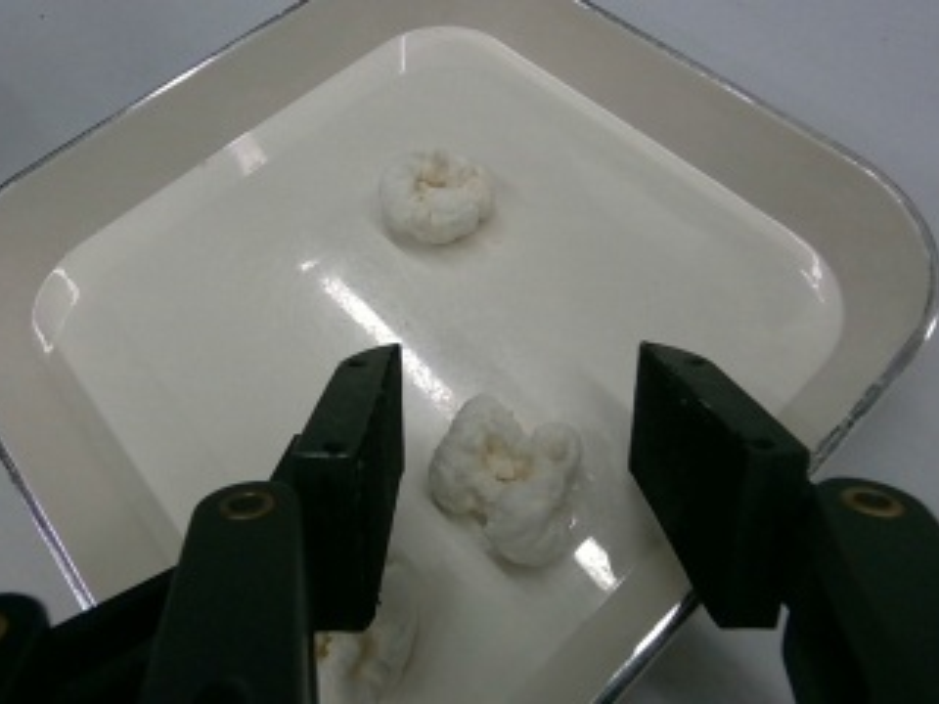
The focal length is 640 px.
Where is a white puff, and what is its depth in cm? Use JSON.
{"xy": [432, 186], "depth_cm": 13.2}
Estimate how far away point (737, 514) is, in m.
0.068
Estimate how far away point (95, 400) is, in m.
0.128
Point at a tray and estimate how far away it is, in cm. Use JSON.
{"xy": [180, 268], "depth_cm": 14.2}
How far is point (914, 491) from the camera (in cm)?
11.0
